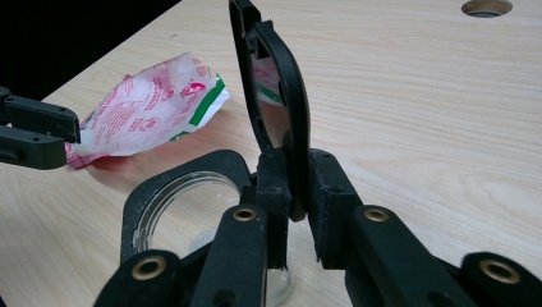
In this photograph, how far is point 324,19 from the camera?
0.400 m

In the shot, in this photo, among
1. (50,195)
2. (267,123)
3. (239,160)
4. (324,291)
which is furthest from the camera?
(50,195)

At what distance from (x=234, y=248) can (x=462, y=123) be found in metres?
0.249

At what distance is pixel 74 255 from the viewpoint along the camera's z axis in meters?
0.244

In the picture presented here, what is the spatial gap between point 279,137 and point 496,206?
0.176 meters

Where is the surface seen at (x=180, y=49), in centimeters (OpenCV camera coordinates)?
(-14.4, -17.0, 44.8)

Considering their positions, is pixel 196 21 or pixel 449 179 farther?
pixel 196 21

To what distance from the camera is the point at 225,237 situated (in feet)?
0.210

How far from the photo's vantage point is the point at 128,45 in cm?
51.0

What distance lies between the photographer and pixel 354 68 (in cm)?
31.5

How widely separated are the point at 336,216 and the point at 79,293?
0.792ft

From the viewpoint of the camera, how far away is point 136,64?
0.451 m

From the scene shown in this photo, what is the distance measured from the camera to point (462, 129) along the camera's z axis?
23.2cm

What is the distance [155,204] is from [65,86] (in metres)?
0.442

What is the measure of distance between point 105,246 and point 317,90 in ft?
0.843

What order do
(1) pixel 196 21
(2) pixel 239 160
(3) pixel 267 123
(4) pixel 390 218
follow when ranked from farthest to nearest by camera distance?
1. (1) pixel 196 21
2. (2) pixel 239 160
3. (3) pixel 267 123
4. (4) pixel 390 218

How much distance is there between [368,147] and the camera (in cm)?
24.2

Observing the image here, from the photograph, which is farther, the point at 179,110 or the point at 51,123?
the point at 179,110

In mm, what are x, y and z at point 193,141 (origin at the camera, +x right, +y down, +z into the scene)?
(-83, -14, 301)

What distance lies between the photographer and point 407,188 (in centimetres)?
21.0

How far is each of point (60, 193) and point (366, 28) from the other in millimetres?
414

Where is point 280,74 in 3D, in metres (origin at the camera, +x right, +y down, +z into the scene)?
(0.003, -0.022, 0.077)
